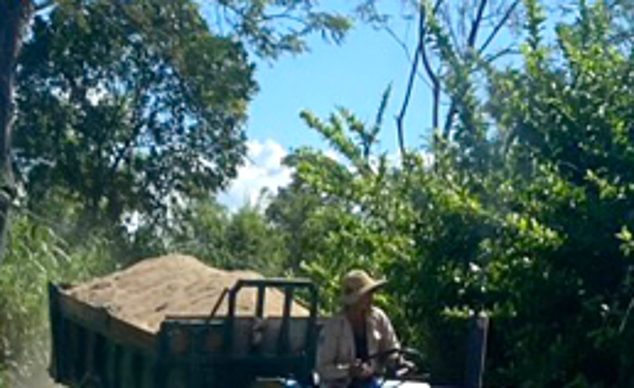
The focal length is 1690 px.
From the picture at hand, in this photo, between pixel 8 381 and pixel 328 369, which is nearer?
pixel 328 369

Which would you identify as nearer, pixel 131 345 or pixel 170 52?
pixel 131 345

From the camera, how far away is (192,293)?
1423 cm

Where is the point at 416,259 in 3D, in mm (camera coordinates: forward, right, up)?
(15735, 919, -605)

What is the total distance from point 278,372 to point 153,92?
17202 millimetres

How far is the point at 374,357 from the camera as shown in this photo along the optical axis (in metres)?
12.0

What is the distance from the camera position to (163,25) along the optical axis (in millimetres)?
26825

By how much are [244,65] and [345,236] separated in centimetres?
1029

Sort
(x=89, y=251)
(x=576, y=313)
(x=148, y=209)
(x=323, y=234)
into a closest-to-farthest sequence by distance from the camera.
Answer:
(x=576, y=313) < (x=323, y=234) < (x=89, y=251) < (x=148, y=209)

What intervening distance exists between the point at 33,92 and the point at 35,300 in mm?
8072

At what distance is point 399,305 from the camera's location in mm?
15869

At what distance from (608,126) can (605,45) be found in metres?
0.94

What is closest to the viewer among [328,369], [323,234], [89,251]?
[328,369]

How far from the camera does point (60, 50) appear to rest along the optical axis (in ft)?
96.6

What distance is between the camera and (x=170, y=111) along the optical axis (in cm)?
3027

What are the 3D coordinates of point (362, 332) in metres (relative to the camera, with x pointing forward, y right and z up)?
(11.99, 0.32, -0.99)

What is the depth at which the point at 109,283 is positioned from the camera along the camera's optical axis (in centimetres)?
1482

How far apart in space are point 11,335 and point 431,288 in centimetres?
822

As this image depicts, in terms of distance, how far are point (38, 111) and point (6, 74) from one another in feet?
15.9

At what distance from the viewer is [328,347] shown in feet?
38.9

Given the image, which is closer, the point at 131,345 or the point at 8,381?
the point at 131,345

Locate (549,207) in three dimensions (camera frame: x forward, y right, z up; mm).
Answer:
(14653, 1987, -118)

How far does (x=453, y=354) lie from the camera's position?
1560cm
